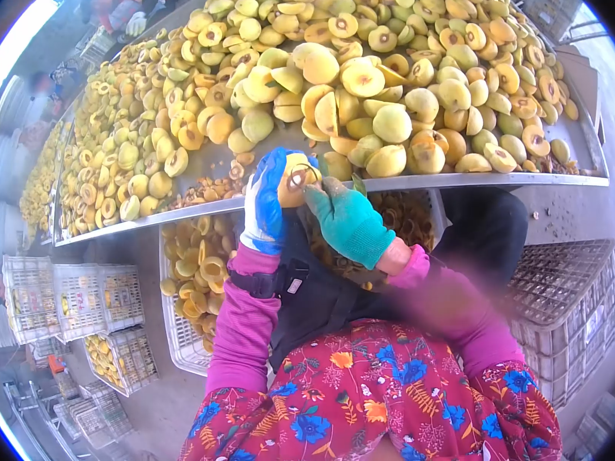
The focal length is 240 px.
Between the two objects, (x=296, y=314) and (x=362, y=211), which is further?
(x=296, y=314)

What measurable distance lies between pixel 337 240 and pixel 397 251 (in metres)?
0.069

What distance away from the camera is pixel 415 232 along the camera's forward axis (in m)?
0.557

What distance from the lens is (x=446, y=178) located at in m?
0.320

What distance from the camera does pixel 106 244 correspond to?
1.126 meters

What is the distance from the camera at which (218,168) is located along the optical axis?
0.485m

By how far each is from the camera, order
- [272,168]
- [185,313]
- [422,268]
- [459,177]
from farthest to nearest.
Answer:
1. [185,313]
2. [459,177]
3. [272,168]
4. [422,268]

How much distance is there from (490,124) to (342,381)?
51.1cm

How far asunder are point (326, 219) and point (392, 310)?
245 mm

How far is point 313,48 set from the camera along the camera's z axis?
32.3cm

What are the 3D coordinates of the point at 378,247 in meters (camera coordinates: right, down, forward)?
(0.076, 0.018, 0.248)

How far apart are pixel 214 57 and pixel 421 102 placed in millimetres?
523

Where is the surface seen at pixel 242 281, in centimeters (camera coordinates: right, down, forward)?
(-8.6, 6.8, 30.0)

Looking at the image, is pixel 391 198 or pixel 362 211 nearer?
pixel 362 211

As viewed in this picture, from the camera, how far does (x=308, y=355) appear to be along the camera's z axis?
27.6 centimetres

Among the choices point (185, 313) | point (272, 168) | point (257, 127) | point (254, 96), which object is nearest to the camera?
point (272, 168)

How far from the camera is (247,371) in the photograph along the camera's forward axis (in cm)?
27.7

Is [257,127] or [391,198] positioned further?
[391,198]

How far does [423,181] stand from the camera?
13.03 inches

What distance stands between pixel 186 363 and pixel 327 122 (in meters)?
0.825

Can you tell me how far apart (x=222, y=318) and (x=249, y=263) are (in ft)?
0.315

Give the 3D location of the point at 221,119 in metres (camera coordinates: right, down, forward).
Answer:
(-0.189, -0.245, 0.456)

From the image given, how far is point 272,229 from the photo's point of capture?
0.942ft
